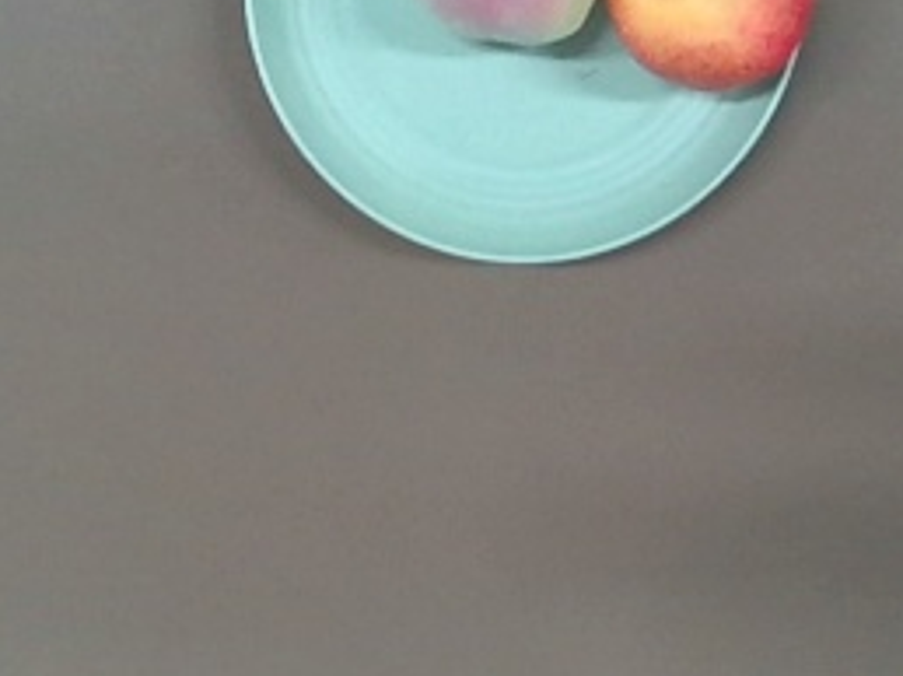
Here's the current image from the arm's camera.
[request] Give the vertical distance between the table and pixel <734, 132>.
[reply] approx. 18 millimetres
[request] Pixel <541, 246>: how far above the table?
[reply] approx. 18 millimetres
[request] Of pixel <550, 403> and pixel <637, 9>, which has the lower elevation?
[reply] pixel <550, 403>
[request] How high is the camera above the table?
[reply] approx. 578 millimetres
